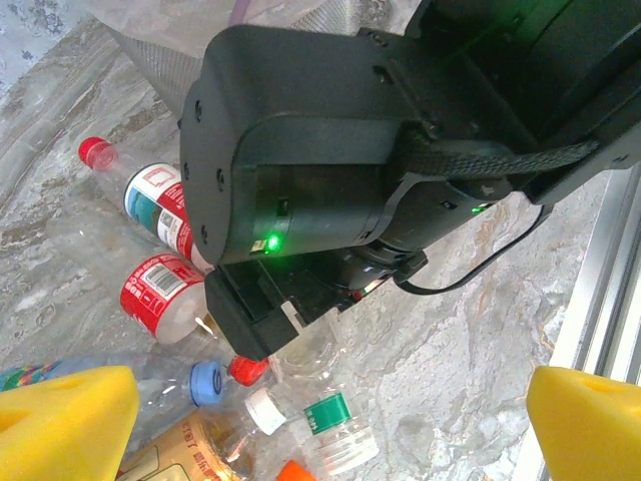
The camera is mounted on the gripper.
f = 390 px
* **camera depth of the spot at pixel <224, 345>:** 14 in
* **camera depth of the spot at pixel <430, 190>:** 6 in
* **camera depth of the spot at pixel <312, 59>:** 4 in
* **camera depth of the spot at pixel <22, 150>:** 18 in
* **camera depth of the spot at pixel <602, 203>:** 14 in
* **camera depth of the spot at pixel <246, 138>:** 4 in
